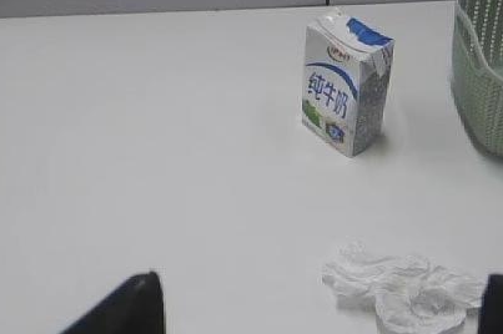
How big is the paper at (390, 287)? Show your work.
Real span: about 10.0 cm
Endpoints: (327, 263), (464, 316)
Apparent span = sqrt((464 - 327)^2 + (316 - 263)^2) = 147 px
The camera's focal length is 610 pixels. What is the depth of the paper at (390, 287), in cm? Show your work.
Distance = focal length * real span / apparent span = 610 * 10.0 / 147 = 41.5 cm
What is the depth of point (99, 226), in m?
0.47
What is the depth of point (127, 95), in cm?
57.9
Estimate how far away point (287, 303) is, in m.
0.43
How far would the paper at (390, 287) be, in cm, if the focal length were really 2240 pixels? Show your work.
Distance = focal length * real span / apparent span = 2240 * 10.0 / 147 = 152.4 cm
